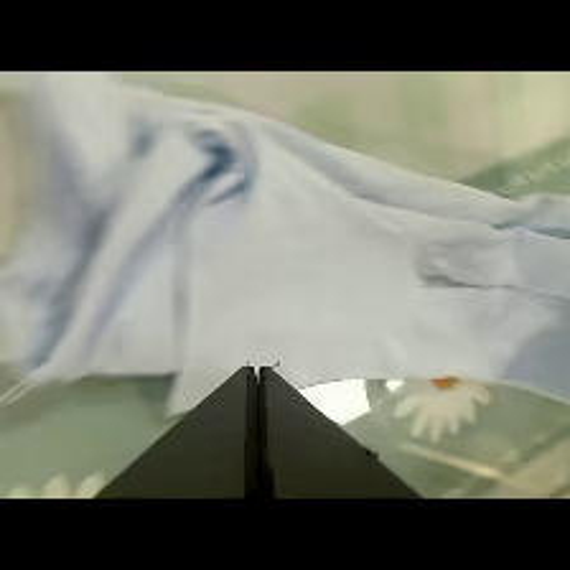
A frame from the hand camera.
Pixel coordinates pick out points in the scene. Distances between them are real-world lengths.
Prompt: how far between point (515, 472) and point (253, 334)
A rough figure will do. Tell me briefly.
Response: Around 30 cm.

Prompt: how far between point (339, 344) and point (138, 433)
A rough figure will do. Tell me briefly.
Response: Around 14 cm.

Prompt: how far between point (151, 288) and point (174, 161)
A rough figure will do. Tell me briefly.
Response: Around 7 cm.

Prompt: how about point (568, 469), is it farther than 110 cm from the camera
(Y/N)
Response: N.

